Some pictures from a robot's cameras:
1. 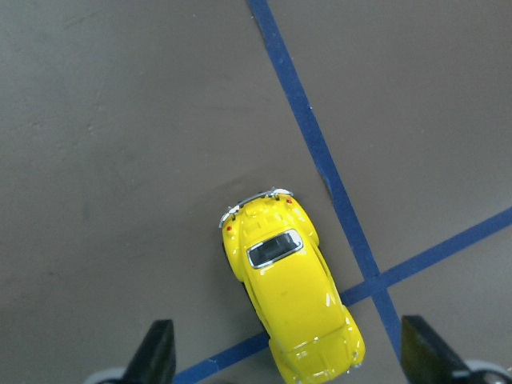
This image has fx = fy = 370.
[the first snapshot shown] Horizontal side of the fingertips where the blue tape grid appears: right
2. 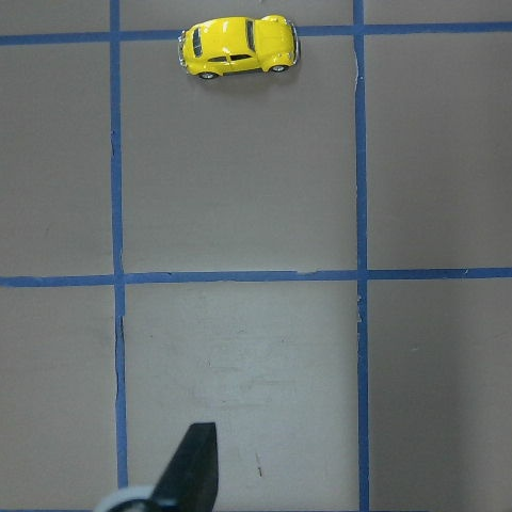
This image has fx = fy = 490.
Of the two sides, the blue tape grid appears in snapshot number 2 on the left.
